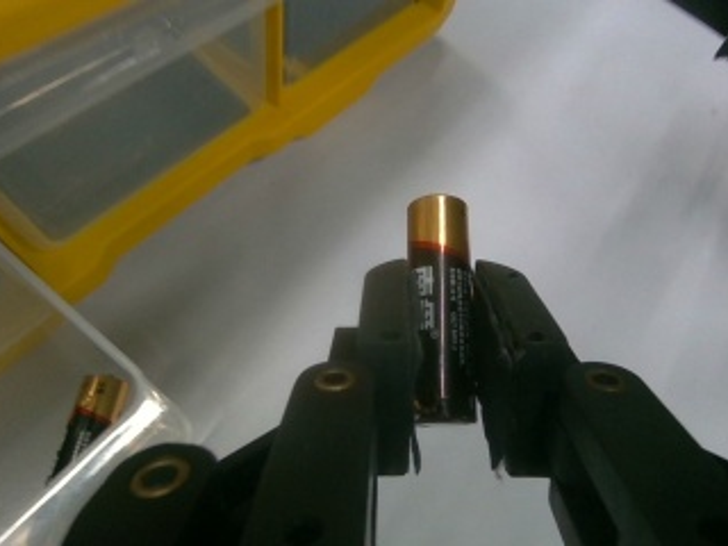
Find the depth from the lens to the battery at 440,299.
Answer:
~9.0 cm
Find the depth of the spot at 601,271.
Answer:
~26.0 cm
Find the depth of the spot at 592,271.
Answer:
~25.9 cm
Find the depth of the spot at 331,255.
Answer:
~23.8 cm
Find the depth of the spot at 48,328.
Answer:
~20.0 cm
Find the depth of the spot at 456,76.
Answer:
~29.9 cm
